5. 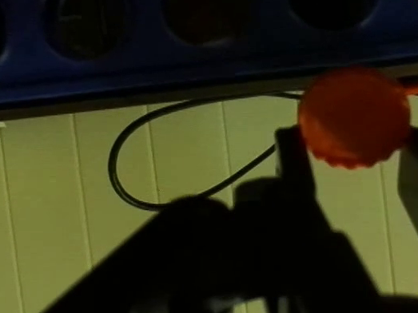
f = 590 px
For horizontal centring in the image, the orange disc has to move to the left.
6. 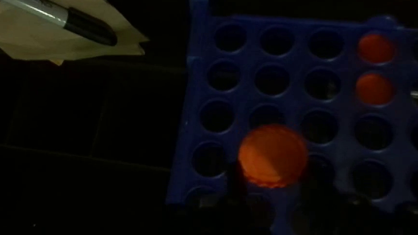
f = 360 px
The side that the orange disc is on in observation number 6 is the right.
